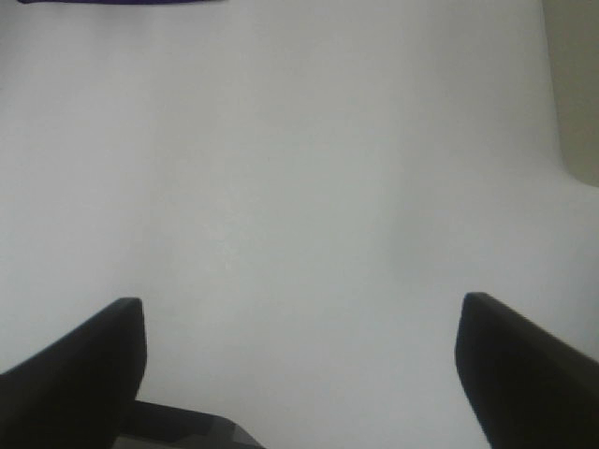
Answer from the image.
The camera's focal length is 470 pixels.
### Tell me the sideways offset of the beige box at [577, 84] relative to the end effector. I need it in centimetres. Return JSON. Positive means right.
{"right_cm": 20.5}

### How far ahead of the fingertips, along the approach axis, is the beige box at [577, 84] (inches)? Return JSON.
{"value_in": 9.7}

